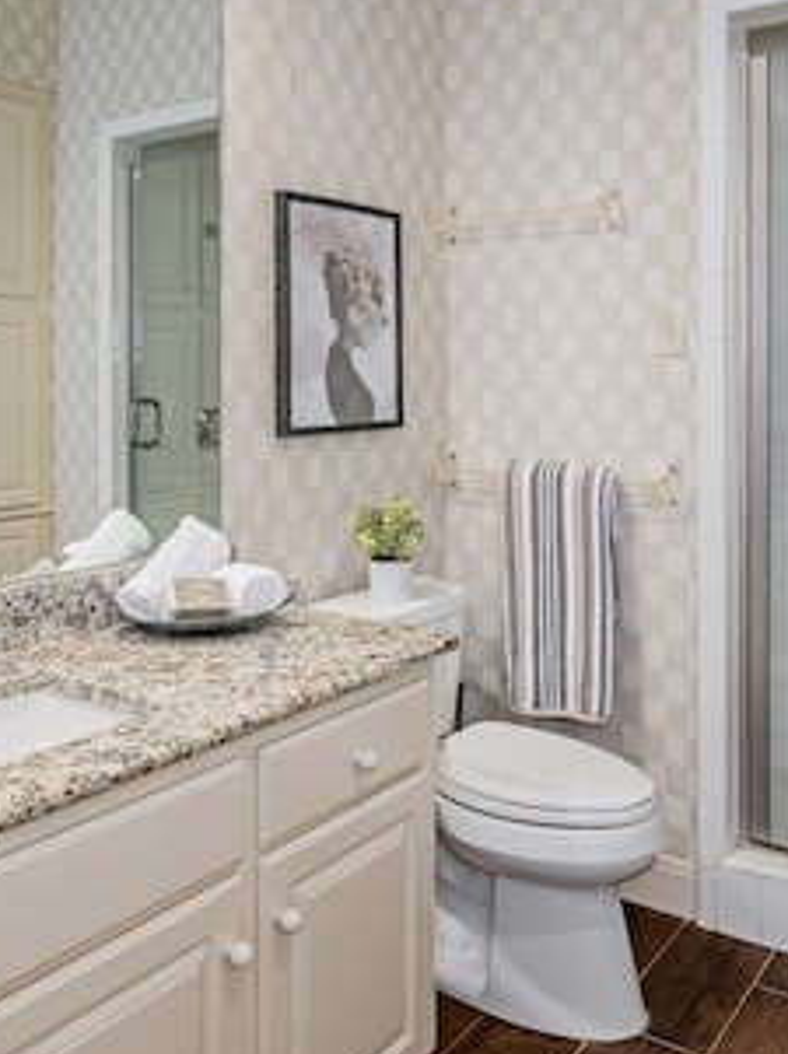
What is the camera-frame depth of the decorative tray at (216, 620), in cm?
196.5
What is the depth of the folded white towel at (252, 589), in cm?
201.4
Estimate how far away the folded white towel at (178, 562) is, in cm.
202.3
